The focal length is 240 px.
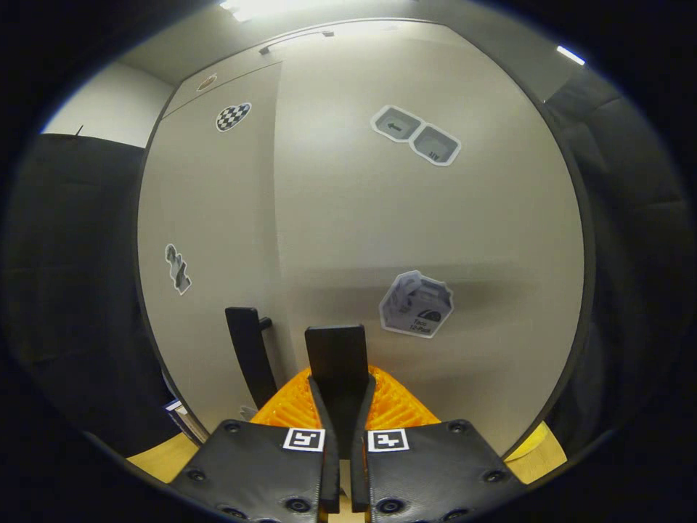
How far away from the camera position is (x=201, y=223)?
0.198 m

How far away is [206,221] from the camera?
197 mm

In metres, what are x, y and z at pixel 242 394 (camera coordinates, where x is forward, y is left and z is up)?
(0.202, 0.118, -0.168)

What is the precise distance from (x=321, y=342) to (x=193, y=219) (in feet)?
0.638

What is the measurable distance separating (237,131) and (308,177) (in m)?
0.121

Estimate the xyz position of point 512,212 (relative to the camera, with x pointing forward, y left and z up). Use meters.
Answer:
(0.142, -0.125, 0.043)

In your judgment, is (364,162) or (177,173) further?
(177,173)

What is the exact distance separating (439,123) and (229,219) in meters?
0.204

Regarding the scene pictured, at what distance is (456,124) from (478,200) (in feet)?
0.248

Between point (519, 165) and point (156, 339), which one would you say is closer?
point (519, 165)

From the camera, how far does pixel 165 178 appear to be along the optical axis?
212 mm

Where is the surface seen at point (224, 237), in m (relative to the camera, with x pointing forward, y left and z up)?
(0.192, 0.114, 0.025)

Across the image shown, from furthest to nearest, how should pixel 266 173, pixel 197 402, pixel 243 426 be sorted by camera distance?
pixel 197 402 > pixel 266 173 > pixel 243 426

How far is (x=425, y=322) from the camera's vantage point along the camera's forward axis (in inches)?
6.28

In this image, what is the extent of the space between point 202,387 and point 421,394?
10.41 inches

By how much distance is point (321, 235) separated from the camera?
0.166 m

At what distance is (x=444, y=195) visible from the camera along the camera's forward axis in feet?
0.496

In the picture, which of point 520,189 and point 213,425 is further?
point 213,425

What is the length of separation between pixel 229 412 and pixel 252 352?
0.171 m

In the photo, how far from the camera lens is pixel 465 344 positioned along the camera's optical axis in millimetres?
156

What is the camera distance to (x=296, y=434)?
0.059 m

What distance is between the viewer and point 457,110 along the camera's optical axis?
141mm

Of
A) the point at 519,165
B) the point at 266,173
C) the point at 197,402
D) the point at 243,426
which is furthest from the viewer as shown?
the point at 197,402
